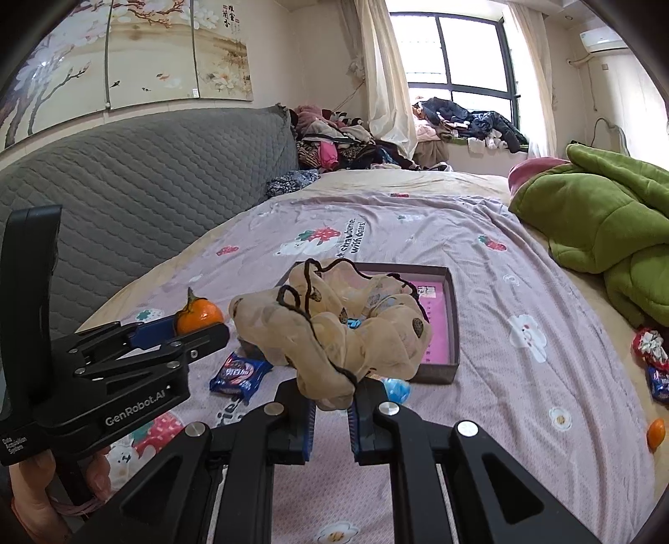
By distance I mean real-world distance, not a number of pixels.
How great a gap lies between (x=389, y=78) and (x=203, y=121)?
1887 millimetres

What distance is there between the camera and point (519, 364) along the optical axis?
10.28 inches

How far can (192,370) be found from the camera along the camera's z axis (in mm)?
333

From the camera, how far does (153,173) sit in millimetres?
677

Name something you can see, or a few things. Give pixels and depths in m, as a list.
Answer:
- scrunchie (330,330): 0.087 m

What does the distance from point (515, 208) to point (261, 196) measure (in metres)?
1.192

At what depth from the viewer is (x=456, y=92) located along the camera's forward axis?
7.149 ft

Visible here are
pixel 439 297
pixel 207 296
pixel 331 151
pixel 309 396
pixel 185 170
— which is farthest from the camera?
pixel 331 151

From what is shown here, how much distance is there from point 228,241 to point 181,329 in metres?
0.641

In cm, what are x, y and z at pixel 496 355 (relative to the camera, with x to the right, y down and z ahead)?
(22.0, 8.3, 28.7)

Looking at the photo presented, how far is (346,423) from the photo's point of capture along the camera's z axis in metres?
0.248

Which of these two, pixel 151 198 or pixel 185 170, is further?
pixel 185 170

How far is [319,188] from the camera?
4.124 feet

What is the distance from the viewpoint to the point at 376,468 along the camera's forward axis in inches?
7.86

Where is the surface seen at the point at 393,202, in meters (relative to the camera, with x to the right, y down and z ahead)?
(0.209, -0.308, 0.825)

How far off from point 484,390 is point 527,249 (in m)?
0.404

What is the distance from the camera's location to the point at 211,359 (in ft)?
1.159

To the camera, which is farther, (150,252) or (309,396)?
(150,252)
